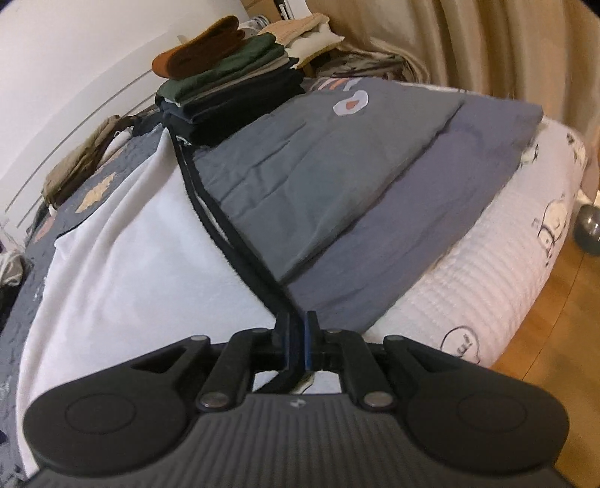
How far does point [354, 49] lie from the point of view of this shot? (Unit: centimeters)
110.2 centimeters
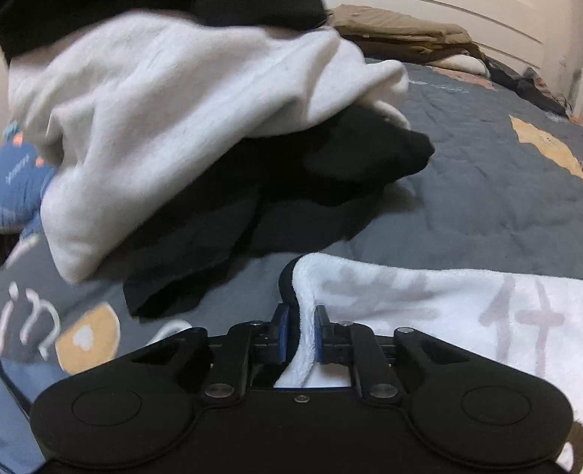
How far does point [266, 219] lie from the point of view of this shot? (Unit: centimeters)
18.8 centimeters
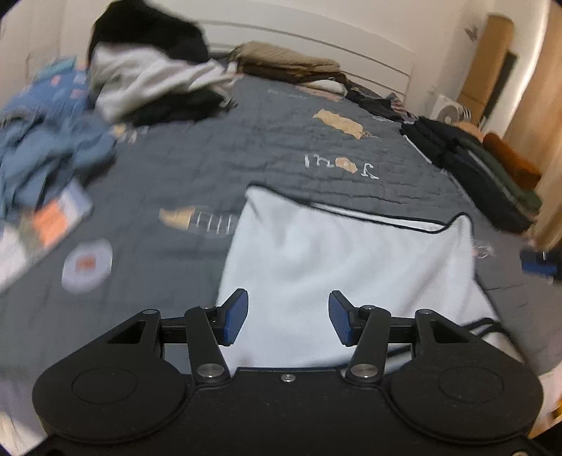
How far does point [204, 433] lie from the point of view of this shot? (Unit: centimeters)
3.9 centimeters
